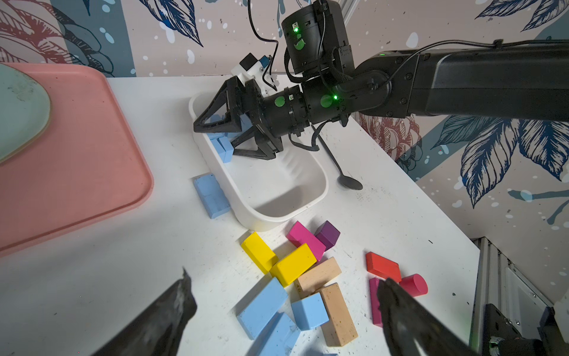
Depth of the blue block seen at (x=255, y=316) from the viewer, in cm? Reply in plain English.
The distance from the camera to the blue block seen at (x=255, y=316) is 23cm.
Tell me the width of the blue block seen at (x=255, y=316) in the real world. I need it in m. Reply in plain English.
For the blue block seen at (x=255, y=316), the width is 0.03m.
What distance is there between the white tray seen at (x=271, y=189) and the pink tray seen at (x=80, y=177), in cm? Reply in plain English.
From the white tray seen at (x=271, y=189) to the pink tray seen at (x=80, y=177) it is 26cm.
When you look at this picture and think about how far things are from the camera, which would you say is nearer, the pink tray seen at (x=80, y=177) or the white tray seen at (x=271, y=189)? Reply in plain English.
Between the pink tray seen at (x=80, y=177) and the white tray seen at (x=271, y=189), the one that comes first in depth is the pink tray.
